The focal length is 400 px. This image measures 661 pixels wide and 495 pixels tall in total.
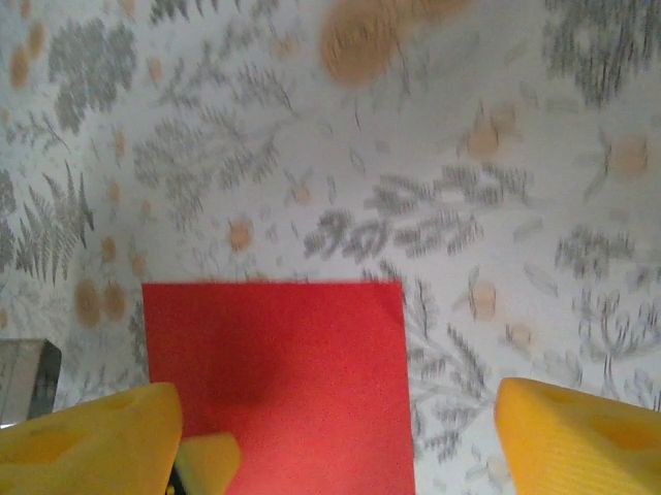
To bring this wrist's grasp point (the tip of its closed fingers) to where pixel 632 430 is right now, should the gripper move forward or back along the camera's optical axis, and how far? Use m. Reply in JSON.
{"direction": "back", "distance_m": 0.024}

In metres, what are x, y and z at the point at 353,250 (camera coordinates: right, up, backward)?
(0.009, -0.001, -0.189)

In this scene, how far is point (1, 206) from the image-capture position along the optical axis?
0.410 m

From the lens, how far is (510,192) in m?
0.152

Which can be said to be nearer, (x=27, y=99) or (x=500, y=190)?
(x=500, y=190)

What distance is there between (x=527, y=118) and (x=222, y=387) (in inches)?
8.40

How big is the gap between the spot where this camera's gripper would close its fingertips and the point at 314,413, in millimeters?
123

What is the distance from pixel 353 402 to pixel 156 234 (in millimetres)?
172

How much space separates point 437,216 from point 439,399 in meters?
0.078

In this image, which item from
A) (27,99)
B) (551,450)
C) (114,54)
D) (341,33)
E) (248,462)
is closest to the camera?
(551,450)

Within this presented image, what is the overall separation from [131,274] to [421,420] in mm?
223

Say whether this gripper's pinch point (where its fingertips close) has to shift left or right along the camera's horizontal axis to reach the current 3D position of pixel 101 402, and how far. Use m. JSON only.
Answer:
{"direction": "left", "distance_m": 0.047}

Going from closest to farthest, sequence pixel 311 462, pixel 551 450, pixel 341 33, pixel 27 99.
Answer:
pixel 551 450 < pixel 341 33 < pixel 311 462 < pixel 27 99

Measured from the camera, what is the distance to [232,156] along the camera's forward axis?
0.229 metres

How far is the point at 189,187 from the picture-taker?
25.0 cm

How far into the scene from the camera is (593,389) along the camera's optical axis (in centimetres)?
14.0

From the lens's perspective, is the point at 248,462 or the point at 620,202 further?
the point at 248,462

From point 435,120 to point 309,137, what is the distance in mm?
64

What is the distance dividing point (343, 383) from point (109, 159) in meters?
0.239

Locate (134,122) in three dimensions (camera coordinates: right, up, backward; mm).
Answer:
(-138, 87, -278)

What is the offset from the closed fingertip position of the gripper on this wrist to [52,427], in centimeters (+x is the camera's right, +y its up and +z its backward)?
(-5.1, 0.4, 2.3)

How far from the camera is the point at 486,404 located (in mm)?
160

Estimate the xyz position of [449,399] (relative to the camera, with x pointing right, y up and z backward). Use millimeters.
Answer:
(49, -64, -168)

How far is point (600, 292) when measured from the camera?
0.452ft

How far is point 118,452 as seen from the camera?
0.217ft

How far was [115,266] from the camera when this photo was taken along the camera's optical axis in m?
0.299
